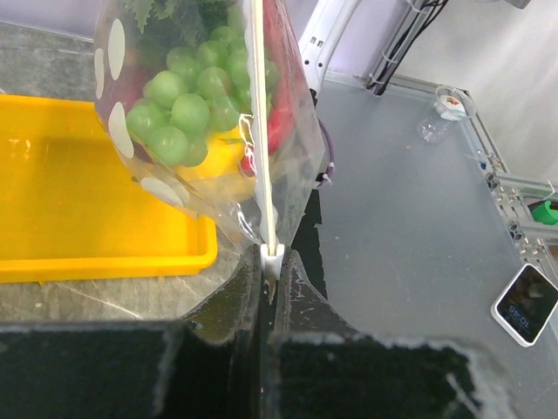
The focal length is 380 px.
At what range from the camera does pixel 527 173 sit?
4.582 feet

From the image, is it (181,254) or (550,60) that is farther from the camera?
(550,60)

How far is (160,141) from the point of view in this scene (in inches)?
6.48

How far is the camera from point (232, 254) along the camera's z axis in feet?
1.688

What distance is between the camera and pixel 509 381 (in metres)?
0.513

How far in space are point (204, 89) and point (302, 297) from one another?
3.99 inches

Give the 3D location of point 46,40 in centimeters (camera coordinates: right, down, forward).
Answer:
(-39.5, -28.7, 65.0)

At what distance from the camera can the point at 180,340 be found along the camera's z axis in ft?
0.116

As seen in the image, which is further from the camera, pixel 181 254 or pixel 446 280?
pixel 446 280

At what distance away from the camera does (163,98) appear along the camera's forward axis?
16.5 cm

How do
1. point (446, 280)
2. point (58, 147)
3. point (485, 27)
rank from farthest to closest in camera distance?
point (485, 27) > point (446, 280) > point (58, 147)

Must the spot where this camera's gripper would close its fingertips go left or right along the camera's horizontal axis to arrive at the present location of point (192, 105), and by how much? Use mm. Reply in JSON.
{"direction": "left", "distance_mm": 35}

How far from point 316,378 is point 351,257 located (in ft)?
1.775

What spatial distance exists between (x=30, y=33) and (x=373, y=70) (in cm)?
64.7

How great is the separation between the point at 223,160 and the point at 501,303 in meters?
0.586

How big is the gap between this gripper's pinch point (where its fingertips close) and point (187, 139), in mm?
61

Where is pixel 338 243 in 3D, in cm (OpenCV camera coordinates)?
(9.0, 5.1, 56.6)

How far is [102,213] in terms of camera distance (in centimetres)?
49.5

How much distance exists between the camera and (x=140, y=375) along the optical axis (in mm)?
32

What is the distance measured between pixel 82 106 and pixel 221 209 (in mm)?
447

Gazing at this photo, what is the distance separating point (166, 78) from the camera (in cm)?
16.4

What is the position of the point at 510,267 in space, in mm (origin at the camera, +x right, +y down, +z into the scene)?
(404, 101, 638)

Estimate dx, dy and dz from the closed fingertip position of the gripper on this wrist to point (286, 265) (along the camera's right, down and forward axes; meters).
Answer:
(0.003, -0.001, -0.030)

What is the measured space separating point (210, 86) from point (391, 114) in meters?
0.711

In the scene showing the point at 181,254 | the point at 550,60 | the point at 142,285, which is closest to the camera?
the point at 142,285

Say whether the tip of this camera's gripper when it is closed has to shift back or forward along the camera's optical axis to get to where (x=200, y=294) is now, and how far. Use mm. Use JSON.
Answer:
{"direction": "forward", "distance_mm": 321}

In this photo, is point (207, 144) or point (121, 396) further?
point (207, 144)
